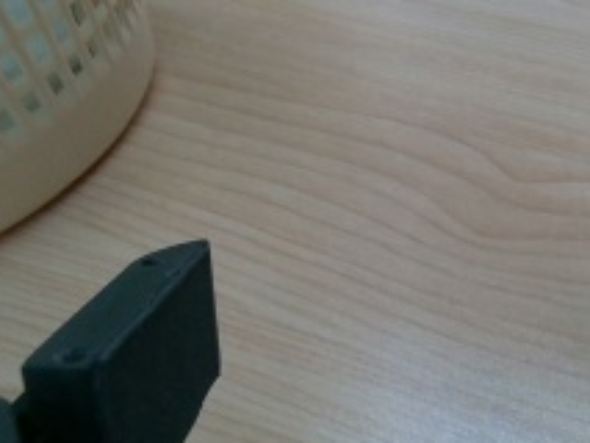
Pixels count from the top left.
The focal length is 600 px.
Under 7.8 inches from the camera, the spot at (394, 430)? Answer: yes
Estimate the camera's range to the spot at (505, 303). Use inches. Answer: 6.2 inches
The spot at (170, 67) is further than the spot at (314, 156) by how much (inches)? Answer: 2.1 inches
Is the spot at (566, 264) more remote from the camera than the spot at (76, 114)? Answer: no
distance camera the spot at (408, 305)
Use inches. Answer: 6.5 inches
